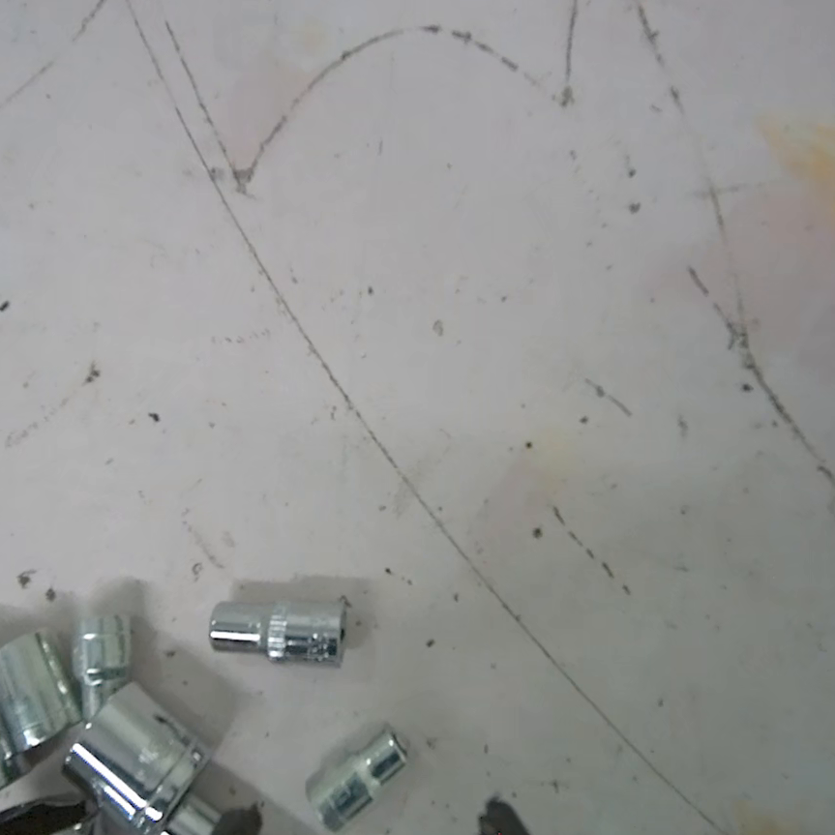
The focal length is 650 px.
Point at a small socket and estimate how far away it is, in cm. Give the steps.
Location: (358, 779)
Endpoints: (316, 813), (396, 733)
Size in pixels = sqrt((396 - 316)^2 + (813 - 733)^2) = 113 px
True size: about 2.2 cm
Depth = focal length * true size / size in pixels = 650 * 2.2 / 113 = 12.7 cm
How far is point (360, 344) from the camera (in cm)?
13.8
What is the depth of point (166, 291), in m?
0.142
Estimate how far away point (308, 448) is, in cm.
13.7
